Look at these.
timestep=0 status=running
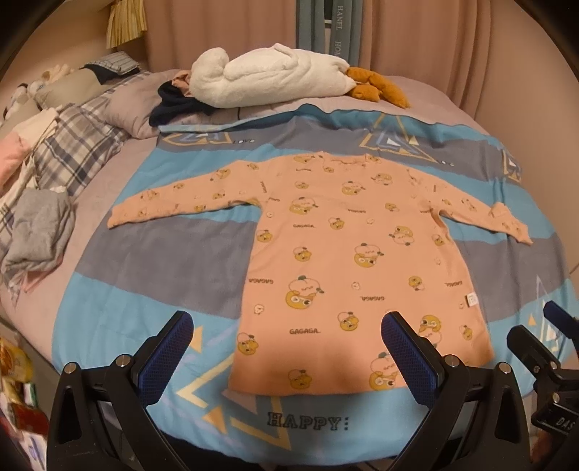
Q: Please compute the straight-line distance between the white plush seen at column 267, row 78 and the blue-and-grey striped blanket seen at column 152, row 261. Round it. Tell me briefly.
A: Straight line: 52 centimeters.
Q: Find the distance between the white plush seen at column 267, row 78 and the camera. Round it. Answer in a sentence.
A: It's 46 centimeters away.
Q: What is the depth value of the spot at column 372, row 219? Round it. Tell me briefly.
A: 34 centimeters from the camera.
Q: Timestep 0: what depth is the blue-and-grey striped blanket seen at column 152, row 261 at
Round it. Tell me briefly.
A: Close to 29 centimeters.
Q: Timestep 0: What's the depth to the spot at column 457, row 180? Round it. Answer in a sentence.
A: It's roughly 42 centimeters from the lens.
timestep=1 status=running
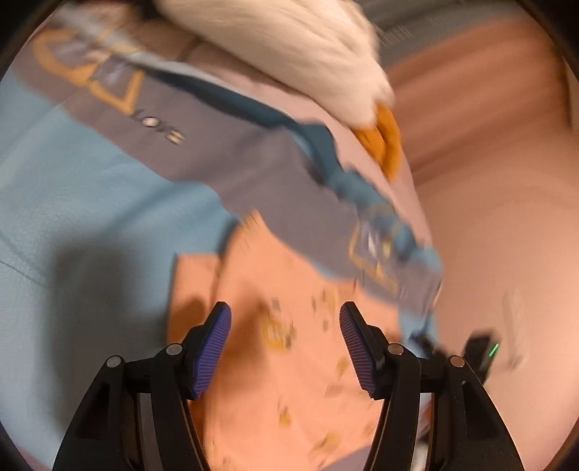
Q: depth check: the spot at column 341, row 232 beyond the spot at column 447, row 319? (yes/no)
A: no
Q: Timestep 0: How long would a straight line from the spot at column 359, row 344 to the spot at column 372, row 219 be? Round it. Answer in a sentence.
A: They're about 20 centimeters apart.
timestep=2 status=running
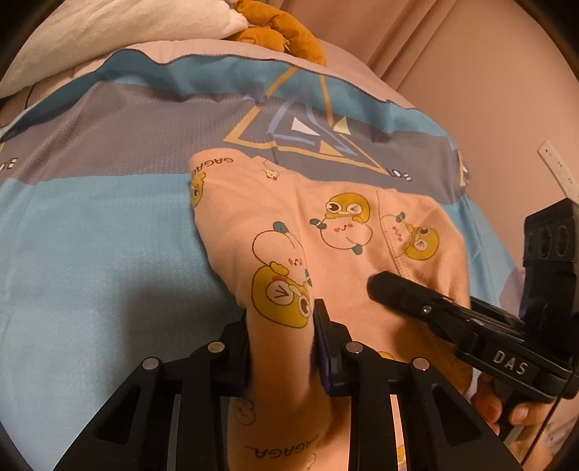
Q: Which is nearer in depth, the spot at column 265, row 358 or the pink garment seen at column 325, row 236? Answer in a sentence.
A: It looks like the spot at column 265, row 358 is nearer.
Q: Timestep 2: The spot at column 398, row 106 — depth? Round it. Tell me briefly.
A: Roughly 29 centimeters.
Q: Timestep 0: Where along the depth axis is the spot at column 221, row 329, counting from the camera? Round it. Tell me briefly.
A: Depth: 24 centimeters.
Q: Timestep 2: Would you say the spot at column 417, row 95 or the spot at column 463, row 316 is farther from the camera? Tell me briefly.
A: The spot at column 417, row 95, by depth.
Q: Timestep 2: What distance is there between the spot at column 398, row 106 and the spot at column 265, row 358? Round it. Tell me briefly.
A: Around 41 centimeters, point to point.
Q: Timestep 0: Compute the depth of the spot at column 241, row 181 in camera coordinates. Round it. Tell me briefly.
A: Roughly 39 centimeters from the viewpoint.
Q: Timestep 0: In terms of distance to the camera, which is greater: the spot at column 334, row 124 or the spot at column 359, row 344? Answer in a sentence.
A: The spot at column 334, row 124 is further away.
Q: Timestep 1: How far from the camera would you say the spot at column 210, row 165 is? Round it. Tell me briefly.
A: 19 centimeters from the camera.
